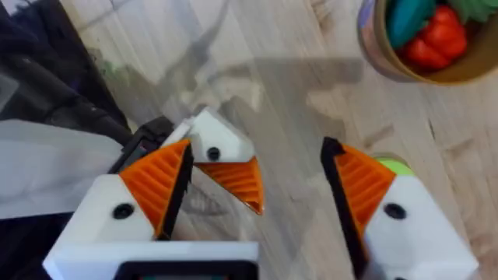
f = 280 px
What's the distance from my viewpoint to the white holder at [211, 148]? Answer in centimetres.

About 21.8 cm from the camera.

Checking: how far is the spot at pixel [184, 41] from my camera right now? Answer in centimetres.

36.9 cm from the camera.

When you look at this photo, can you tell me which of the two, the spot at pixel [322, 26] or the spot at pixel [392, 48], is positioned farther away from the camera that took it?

That's the spot at pixel [322, 26].

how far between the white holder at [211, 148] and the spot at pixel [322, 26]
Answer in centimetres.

Just about 23.2 cm.

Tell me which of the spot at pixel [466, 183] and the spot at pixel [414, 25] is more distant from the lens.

The spot at pixel [466, 183] is further.

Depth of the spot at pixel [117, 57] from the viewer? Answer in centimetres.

I'd estimate 37.8 cm.

